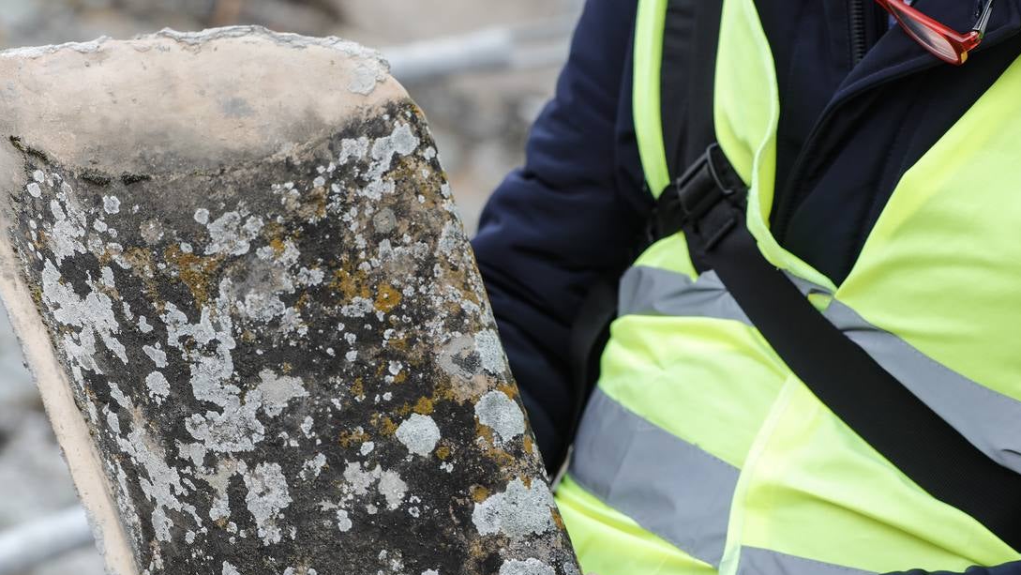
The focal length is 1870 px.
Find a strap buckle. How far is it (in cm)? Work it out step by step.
Pixel: (710, 196)
Edge pixels: (707, 147), (711, 249)
Size in the image = √((711 − 707)² + (249 − 147)²) = 102 px
Actual size ≈ 6.0 cm
Depth = focal length × actual size / size in the image = 1870 × 6.0 / 102 = 110.0 cm
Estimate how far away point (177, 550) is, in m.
1.012
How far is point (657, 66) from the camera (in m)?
1.129
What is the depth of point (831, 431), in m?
1.038
